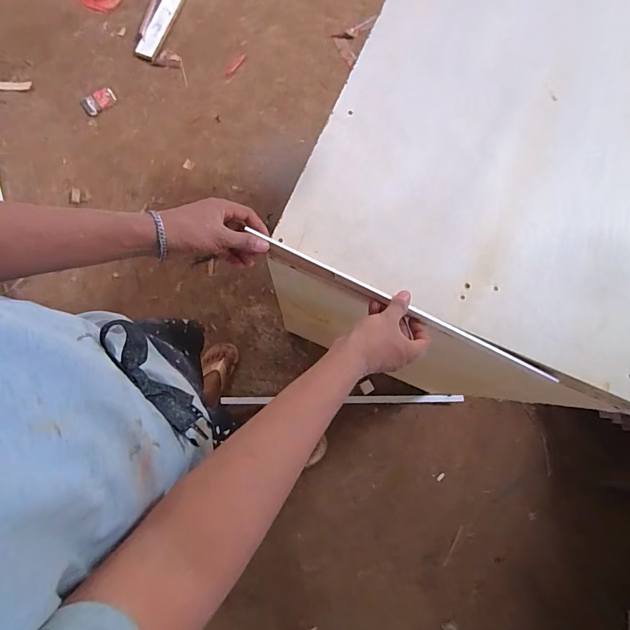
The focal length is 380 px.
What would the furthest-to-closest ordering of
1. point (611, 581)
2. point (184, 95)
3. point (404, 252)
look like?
point (184, 95) → point (611, 581) → point (404, 252)

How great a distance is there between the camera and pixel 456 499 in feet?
4.459

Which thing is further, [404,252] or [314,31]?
[314,31]

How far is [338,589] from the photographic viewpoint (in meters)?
1.292

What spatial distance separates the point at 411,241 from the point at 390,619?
136.0 centimetres

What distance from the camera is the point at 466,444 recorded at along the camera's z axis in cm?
139.5

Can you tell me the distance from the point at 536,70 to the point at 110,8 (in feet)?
6.615

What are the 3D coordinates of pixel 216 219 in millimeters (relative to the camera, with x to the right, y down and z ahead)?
(-120, -115, 457)

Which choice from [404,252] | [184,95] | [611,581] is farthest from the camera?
[184,95]

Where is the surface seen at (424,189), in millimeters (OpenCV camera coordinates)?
(154, -177, 529)

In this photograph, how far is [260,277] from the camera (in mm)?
1457

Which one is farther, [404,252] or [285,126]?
[285,126]

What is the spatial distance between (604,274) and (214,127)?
1.607m

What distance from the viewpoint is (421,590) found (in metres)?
1.269

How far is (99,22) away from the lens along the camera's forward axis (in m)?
1.686

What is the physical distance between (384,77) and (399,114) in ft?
0.200

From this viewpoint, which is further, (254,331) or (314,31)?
(314,31)

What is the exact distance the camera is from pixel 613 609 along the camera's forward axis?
4.155 feet

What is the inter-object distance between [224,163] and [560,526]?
1.923 m

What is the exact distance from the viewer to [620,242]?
1.837 ft

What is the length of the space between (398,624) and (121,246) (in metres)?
1.487

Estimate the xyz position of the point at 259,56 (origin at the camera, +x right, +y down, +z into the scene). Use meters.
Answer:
(-0.246, -1.140, 1.665)

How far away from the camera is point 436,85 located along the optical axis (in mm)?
552
